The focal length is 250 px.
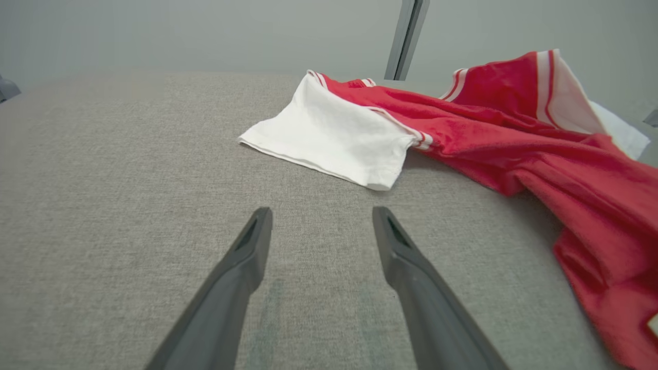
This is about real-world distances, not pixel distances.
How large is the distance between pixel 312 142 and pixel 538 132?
0.205 metres

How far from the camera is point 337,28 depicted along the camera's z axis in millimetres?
582

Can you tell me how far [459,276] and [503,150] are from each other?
10.1cm

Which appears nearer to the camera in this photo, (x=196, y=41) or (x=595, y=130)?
(x=595, y=130)

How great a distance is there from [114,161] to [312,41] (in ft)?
1.810

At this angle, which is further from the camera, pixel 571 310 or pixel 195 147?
pixel 195 147

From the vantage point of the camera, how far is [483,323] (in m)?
0.131

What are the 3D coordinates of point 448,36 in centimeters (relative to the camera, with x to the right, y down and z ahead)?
(31.1, -41.1, 63.0)

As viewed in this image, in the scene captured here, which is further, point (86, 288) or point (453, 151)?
point (453, 151)

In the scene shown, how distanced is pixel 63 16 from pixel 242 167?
69.2 cm

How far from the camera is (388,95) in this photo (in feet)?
0.872

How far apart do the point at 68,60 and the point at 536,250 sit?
3.019 ft

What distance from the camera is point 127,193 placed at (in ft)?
0.536

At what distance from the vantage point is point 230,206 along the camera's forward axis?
0.164 metres

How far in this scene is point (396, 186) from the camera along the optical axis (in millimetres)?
191

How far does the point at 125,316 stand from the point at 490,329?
185 mm

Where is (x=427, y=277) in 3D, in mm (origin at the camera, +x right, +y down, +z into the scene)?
(28, 23, 69)

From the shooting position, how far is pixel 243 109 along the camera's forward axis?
10.12 inches

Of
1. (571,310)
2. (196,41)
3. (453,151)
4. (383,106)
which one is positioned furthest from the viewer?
(196,41)

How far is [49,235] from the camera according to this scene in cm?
13.8

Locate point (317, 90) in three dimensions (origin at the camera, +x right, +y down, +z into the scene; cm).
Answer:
(-1.0, -10.1, 23.9)

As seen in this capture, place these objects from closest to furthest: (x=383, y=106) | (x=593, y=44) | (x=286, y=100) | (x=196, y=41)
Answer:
(x=383, y=106)
(x=286, y=100)
(x=196, y=41)
(x=593, y=44)

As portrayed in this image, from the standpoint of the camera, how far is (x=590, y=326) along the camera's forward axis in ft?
0.448
